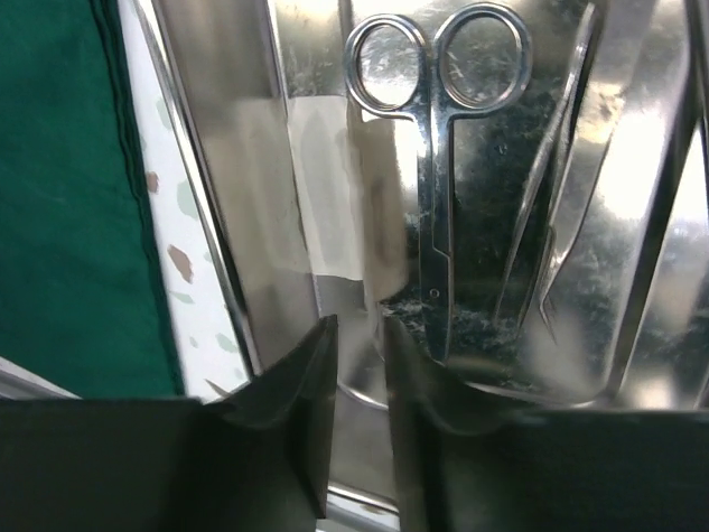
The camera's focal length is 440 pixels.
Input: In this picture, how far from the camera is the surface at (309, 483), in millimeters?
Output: about 92 millimeters
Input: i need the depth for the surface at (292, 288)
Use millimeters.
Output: about 181 millimeters
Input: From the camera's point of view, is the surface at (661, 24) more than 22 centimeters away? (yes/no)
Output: no
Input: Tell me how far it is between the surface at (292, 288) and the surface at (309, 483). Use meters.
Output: about 0.098 meters
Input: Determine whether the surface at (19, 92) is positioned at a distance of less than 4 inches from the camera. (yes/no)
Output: no
